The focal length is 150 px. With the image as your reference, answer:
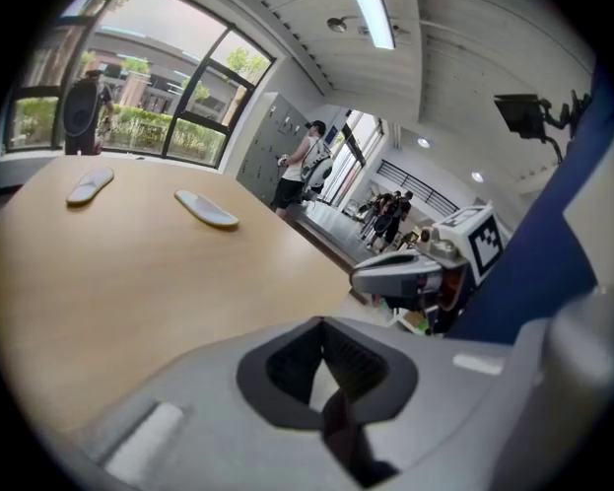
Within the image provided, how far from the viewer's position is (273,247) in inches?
17.64

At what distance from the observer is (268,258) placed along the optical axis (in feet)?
1.279

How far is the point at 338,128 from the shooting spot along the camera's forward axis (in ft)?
10.312

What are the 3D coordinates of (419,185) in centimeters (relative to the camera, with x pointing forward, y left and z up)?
(576.0, -536.5, 287.4)

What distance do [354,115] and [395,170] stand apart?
13.365 feet

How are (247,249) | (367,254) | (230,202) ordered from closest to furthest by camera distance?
1. (247,249)
2. (230,202)
3. (367,254)

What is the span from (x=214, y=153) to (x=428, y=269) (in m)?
2.979

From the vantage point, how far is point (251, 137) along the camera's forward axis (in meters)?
1.693

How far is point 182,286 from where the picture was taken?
0.661 ft

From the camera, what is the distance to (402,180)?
6165 mm

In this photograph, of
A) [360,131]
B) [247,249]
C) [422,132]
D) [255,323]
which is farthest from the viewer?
[360,131]

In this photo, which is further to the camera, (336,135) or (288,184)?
(336,135)

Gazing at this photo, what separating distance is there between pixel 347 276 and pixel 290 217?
214.1 centimetres

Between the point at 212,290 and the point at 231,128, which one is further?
the point at 231,128

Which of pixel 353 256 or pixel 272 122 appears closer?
pixel 272 122

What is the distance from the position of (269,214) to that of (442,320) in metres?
0.672

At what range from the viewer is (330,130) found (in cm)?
301.4

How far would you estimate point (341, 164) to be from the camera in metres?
4.958

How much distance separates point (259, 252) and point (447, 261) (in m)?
0.386

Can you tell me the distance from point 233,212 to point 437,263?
57.0 centimetres

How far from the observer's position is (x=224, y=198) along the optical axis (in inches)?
21.86

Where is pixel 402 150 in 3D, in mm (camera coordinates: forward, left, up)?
(5844, -4749, 4789)

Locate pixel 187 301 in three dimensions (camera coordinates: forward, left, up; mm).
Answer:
(188, 185, -86)
